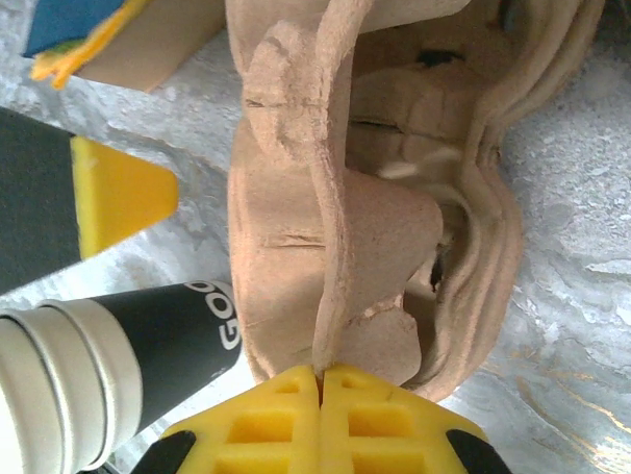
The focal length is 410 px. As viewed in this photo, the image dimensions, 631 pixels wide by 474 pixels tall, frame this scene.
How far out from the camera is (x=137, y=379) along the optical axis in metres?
0.194

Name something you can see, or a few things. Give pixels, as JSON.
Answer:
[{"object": "top carrier", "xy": [325, 253]}]

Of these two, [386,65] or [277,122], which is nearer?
[277,122]

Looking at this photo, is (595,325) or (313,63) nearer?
(313,63)

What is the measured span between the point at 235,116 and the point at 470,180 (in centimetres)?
17.3

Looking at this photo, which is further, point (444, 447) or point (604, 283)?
point (604, 283)

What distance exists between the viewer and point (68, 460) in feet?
0.555

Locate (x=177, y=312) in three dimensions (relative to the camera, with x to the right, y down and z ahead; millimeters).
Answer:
(-79, 43, 234)

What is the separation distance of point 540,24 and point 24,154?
149 mm

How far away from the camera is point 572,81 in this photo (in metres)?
0.163

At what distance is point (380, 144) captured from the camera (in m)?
0.147

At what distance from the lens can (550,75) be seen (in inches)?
4.77

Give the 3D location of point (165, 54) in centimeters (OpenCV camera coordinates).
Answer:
(-9.9, -12.0, 26.4)

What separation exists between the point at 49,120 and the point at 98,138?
3.60 inches

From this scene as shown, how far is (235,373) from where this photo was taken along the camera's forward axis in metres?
0.293

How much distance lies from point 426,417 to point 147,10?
0.237 m

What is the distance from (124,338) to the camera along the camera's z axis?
0.648 feet

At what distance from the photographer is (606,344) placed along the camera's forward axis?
168mm
